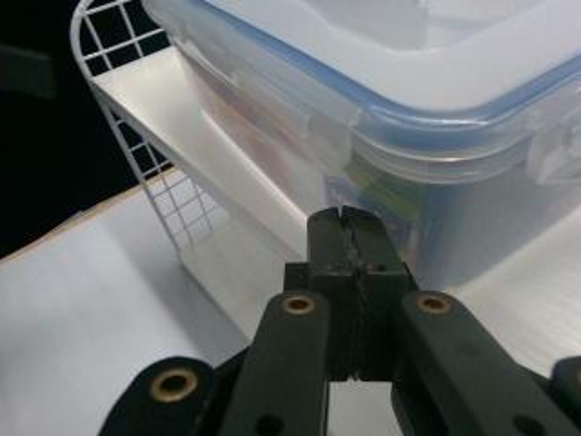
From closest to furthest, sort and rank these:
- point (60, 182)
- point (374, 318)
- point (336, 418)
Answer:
point (374, 318) < point (336, 418) < point (60, 182)

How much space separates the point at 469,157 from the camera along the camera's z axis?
7.8 cm

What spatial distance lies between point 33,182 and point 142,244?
740 millimetres

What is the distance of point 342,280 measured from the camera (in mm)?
83

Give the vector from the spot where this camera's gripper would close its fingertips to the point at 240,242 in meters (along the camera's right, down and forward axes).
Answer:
(-0.065, 0.017, 0.301)

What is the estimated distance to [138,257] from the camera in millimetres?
441

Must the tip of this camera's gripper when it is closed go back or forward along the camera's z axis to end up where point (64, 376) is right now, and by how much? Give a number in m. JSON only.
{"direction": "forward", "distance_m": 0.242}

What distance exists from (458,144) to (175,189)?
0.477 m

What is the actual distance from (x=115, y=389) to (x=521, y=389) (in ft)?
1.181

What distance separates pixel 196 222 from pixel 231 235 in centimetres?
6.5

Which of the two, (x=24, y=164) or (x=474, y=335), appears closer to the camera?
(x=474, y=335)

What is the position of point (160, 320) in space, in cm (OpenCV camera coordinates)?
(-12.3, 9.8, 37.8)

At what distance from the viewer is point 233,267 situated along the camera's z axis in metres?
0.389

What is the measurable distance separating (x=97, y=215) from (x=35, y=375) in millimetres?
203

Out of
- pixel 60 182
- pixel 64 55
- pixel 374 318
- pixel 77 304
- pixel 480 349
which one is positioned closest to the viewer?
pixel 480 349

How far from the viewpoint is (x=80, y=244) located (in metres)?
0.468

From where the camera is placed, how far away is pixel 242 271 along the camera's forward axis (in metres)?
0.385

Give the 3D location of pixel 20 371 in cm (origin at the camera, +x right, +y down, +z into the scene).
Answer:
(-24.5, 14.0, 36.5)

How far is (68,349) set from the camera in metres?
0.373

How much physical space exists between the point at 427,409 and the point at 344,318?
0.024 metres

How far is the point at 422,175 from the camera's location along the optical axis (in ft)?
0.266

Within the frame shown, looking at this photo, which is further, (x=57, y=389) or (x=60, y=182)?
(x=60, y=182)

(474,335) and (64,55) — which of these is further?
(64,55)

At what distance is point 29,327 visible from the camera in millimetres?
396

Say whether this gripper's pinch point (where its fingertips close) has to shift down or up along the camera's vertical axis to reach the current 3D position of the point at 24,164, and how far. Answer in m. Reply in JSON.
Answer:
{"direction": "up", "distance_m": 0.138}

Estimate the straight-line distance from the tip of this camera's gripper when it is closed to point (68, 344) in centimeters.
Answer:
36.4

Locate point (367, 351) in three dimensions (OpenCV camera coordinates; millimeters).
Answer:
(17, 29, 84)
